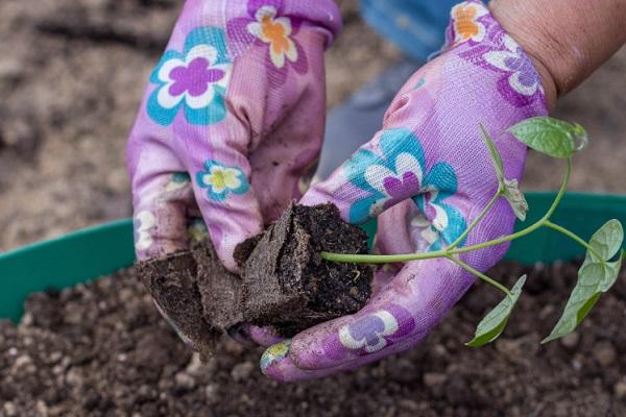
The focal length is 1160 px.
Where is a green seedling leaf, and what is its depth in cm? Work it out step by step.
Location: (593, 277)
Edges: (547, 342), (621, 223)
Size in the image = sqrt((621 - 547)**2 + (342 - 223)**2) = 140 px
Real size ~ 6.2 cm
Depth = focal length * real size / size in the image = 1160 * 6.2 / 140 = 51.4 cm
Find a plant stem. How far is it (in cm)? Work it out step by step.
Location: (461, 249)
Edges: (323, 258), (561, 199)
Size in the image = sqrt((561 - 323)**2 + (258 - 199)**2) = 245 px
Real size ~ 12.0 cm
Depth = focal length * real size / size in the image = 1160 * 12.0 / 245 = 56.8 cm
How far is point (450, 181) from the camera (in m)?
0.600
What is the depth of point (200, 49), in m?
0.663
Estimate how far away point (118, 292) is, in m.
0.775
